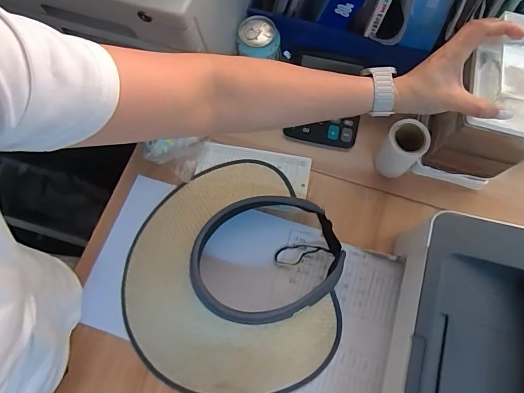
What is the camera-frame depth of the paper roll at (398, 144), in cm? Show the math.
Edges: (418, 119), (386, 178)
True size across the line of sight ≈ 9.8 cm
Size in pixels = √((418 − 386)² + (178 − 119)²) = 67 px
Focal length ≈ 380 px
Depth = focal length × true size ÷ size in pixels = 380 × 9.8 ÷ 67 = 55.6 cm
